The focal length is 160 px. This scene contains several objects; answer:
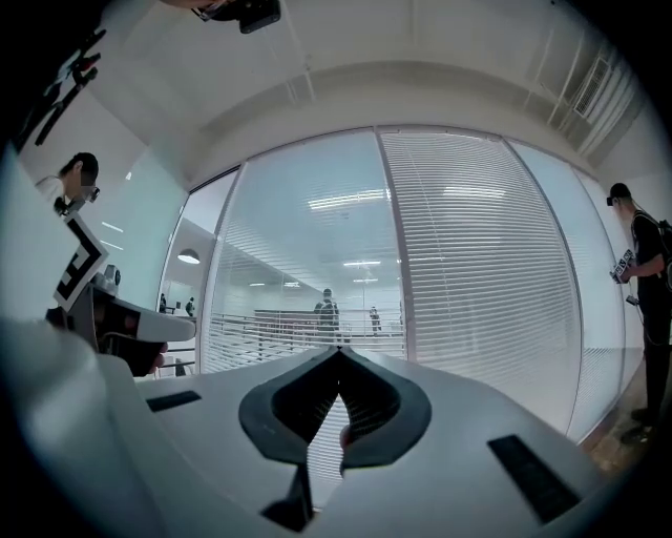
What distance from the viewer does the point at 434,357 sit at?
399mm

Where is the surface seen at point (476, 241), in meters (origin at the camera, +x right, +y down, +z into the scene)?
(0.496, -0.094, 0.461)

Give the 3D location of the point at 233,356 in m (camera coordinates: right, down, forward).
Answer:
(-0.453, 0.388, 0.561)

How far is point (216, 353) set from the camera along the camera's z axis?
1.909 feet

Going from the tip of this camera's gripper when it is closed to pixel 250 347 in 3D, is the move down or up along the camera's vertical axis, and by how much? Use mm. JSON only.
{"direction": "down", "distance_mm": 273}

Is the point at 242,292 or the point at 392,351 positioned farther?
the point at 242,292

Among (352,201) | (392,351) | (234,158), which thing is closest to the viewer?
(392,351)

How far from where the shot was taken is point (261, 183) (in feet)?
2.740

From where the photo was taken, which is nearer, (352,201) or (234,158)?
(352,201)

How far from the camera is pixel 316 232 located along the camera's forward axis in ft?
2.098

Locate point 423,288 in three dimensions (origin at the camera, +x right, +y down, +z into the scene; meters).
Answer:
(0.273, 0.068, 0.469)

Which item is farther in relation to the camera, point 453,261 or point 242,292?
point 242,292

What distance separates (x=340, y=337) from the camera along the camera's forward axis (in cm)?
49.8

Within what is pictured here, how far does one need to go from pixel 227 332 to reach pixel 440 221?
1001mm

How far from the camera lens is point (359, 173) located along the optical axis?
2.231 feet

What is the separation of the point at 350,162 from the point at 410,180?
315mm

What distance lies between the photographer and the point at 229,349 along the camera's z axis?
22.67 inches

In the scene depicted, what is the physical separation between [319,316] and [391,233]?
394mm

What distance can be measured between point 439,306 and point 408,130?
96.1 centimetres

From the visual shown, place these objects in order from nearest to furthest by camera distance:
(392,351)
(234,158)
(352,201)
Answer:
(392,351), (352,201), (234,158)

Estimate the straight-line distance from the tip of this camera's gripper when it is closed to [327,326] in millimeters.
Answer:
442

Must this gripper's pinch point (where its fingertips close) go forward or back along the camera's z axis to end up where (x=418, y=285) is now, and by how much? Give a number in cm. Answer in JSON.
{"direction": "forward", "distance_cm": 37.0}

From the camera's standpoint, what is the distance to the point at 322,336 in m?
0.512

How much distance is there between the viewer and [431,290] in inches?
18.19

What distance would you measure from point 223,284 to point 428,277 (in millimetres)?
894

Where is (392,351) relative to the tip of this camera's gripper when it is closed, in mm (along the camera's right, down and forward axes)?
(174, 209, 338)

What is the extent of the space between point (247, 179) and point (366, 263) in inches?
38.40
